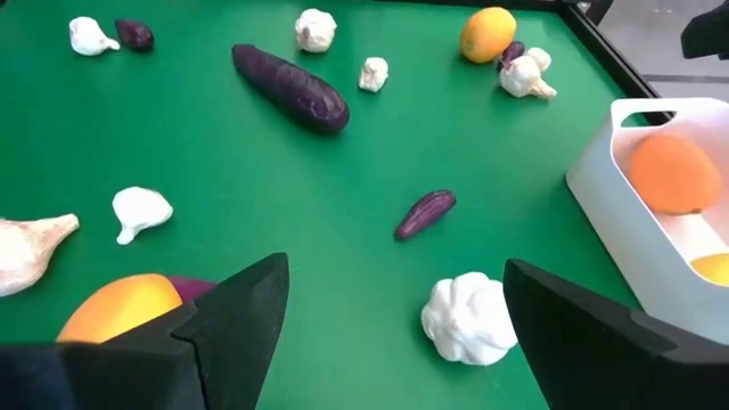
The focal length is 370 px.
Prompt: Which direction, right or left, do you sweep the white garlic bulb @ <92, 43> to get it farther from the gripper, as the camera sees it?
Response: Left.

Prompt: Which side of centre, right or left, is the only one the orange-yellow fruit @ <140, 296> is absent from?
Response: Right.

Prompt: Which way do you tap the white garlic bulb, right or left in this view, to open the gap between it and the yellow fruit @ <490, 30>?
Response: Left.

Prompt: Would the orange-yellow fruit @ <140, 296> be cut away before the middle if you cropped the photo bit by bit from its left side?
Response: Yes.

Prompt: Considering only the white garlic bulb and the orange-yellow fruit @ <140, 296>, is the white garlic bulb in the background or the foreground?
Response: The background.

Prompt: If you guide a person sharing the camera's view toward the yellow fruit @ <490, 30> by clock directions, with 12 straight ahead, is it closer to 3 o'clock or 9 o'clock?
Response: 3 o'clock.

